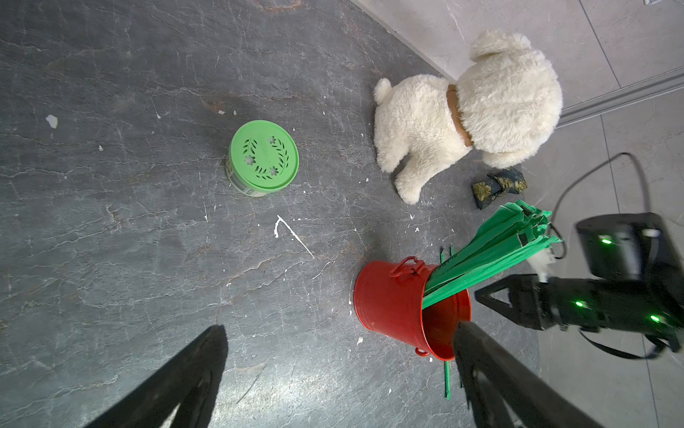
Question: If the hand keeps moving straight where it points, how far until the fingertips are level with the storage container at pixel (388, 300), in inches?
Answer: 5.4 in

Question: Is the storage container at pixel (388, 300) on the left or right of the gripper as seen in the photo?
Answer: Right

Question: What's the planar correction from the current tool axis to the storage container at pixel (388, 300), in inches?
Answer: Right 2.2 in, then down 5.1 in

